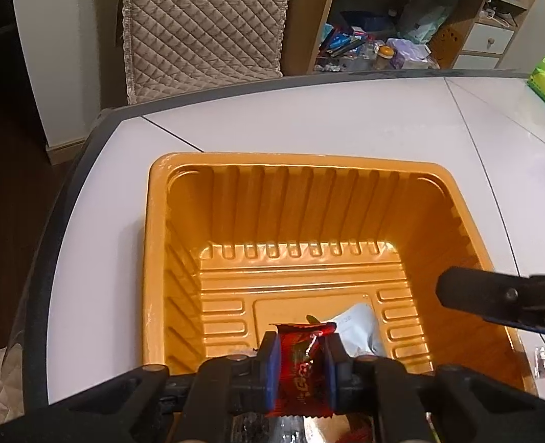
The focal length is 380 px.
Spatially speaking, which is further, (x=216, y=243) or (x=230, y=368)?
(x=216, y=243)

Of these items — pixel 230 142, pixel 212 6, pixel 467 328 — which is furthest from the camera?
pixel 212 6

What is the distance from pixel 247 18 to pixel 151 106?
67.7cm

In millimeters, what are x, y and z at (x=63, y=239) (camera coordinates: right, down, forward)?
(-163, 11, 264)

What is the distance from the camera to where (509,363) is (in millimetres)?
185

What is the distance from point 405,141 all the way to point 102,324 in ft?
1.123

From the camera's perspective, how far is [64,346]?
21.7 cm

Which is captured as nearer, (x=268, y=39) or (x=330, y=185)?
(x=330, y=185)

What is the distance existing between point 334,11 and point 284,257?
114.1 cm

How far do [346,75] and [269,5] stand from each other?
58.7cm

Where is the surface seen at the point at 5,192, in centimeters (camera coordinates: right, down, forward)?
(-97.1, -12.3, 113.1)

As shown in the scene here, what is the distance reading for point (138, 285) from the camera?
0.253 m

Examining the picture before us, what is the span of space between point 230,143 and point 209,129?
27mm

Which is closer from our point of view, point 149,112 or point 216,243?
point 216,243

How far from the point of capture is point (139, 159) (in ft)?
1.055

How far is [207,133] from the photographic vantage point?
35.3 cm

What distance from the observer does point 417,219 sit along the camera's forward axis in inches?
11.04

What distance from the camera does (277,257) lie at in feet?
0.912

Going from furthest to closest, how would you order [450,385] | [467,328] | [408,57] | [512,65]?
[512,65]
[408,57]
[467,328]
[450,385]

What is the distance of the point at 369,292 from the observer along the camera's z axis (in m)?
0.271

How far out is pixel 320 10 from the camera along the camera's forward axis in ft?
2.694

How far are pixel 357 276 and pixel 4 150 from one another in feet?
5.059

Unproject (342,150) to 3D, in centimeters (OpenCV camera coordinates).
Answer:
(6.8, -7.1, 36.6)
